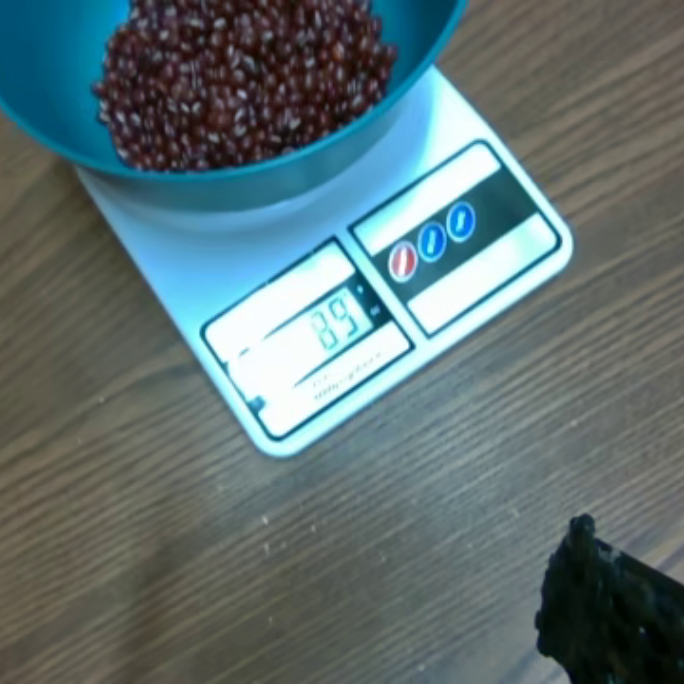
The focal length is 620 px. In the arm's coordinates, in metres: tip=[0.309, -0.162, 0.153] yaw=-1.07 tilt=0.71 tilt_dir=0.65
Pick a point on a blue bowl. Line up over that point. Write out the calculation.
Blue bowl: pixel (35, 38)
Going straight down, the gripper lands at: (308, 524)
Gap right in the picture ~ -0.097 m
Gap up in the picture ~ 0.175 m
Picture right, in the arm's axes = (cos(yaw), sin(yaw)) = (cos(-1.07), sin(-1.07)) = (0.480, -0.877)
Picture up, in the arm's axes = (-sin(yaw), cos(yaw)) = (0.877, 0.480)
Move = gap right * picture right + gap up * picture up = -0.097 * (0.480, -0.877) + 0.175 * (0.877, 0.480) = (0.107, 0.169) m
Goal = tip + move = (0.309, -0.162) + (0.107, 0.169) = (0.416, 0.007) m
Length of the move = sqrt(0.107**2 + 0.169**2) = 0.200 m
Already lined up (within 0.02 m)? 0.200 >= 0.02, so no
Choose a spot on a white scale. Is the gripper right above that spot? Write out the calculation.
White scale: pixel (322, 287)
Going straight down, the gripper lands at: (308, 524)
Gap right in the picture ~ 0.007 m
Gap up in the picture ~ 0.092 m
Picture right, in the arm's axes = (cos(yaw), sin(yaw)) = (cos(-1.07), sin(-1.07)) = (0.480, -0.877)
Picture up, in the arm's axes = (-sin(yaw), cos(yaw)) = (0.877, 0.480)
Move = gap right * picture right + gap up * picture up = 0.007 * (0.480, -0.877) + 0.092 * (0.877, 0.480) = (0.084, 0.038) m
Goal = tip + move = (0.309, -0.162) + (0.084, 0.038) = (0.393, -0.124) m
Length of the move = sqrt(0.084**2 + 0.038**2) = 0.092 m
Lined up (within 0.02 m)? 0.092 >= 0.02, so no
